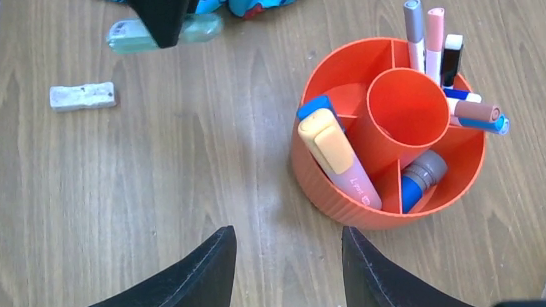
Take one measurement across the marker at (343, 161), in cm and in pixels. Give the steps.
Physical span ≈ 2.2 cm
Edges: (325, 172), (355, 155)
Span in the image = sqrt((355 - 325)^2 + (172 - 155)^2) = 34 px
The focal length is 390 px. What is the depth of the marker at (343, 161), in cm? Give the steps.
Depth = focal length * physical span / span in the image = 390 * 2.2 / 34 = 25.2 cm
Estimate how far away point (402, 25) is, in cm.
44.6
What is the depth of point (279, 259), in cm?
35.3
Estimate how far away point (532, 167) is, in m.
0.42
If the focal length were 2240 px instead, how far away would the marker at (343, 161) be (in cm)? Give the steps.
Depth = focal length * physical span / span in the image = 2240 * 2.2 / 34 = 144.9 cm
